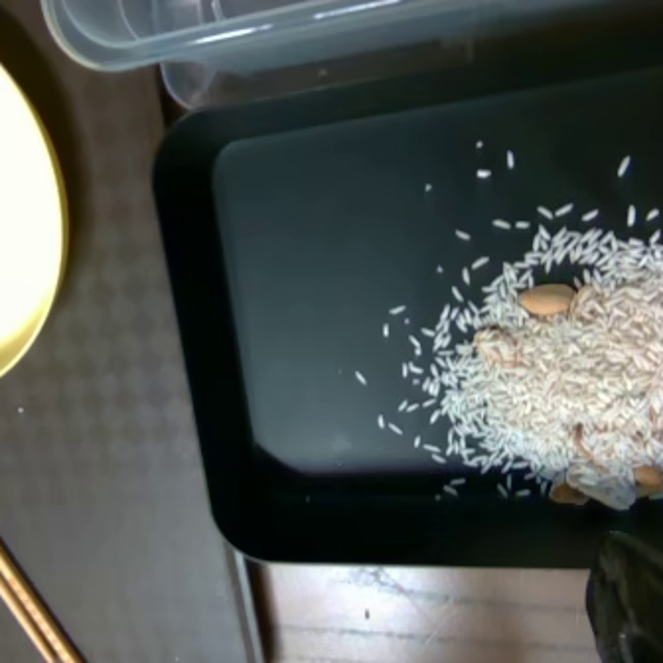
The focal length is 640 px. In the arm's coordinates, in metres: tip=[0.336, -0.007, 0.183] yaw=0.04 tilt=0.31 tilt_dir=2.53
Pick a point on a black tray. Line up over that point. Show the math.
Black tray: at (306, 225)
Where the gripper would land: (376, 329)
Gap right in the image ≈ -0.031 m
Gap up in the image ≈ 0.043 m
Image right, in the arm's axes = (cos(yaw), sin(yaw)) = (cos(0.04), sin(0.04)) = (0.999, 0.040)
Image up, in the arm's axes = (-sin(yaw), cos(yaw)) = (-0.040, 0.999)
Move = gap right · image right + gap up · image up = -0.031 · (0.999, 0.040) + 0.043 · (-0.040, 0.999) = (-0.033, 0.042) m
New position = tip + move = (0.336, -0.007) + (-0.033, 0.042) = (0.303, 0.035) m
Length of the move = √((-0.033)² + 0.042²) = 0.053 m
Lined up already (within 0.02 m)? 0.053 ≥ 0.02, so no
